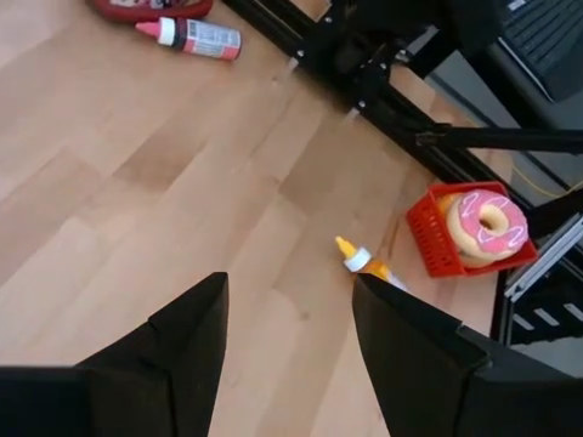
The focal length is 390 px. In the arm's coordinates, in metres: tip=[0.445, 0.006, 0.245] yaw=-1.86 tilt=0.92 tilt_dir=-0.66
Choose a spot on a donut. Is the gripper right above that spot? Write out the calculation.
Donut: at (484, 225)
Spot straight below the gripper: (132, 381)
Error right in the image ~ 0.351 m
Error up in the image ~ 0.173 m
Image right, in the arm's axes = (cos(yaw), sin(yaw)) = (cos(-1.86), sin(-1.86)) = (-0.285, -0.958)
Image up, in the arm's axes = (-sin(yaw), cos(yaw)) = (0.958, -0.285)
Move = error right * image right + error up * image up = 0.351 * (-0.285, -0.958) + 0.173 * (0.958, -0.285) = (0.066, -0.386) m
Target = tip + move = (0.445, 0.006) + (0.066, -0.386) = (0.511, -0.380) m
Distance to move = sqrt(0.066**2 + (-0.386)**2) = 0.392 m
Lined up (within 0.02 m)? 0.392 >= 0.02, so no
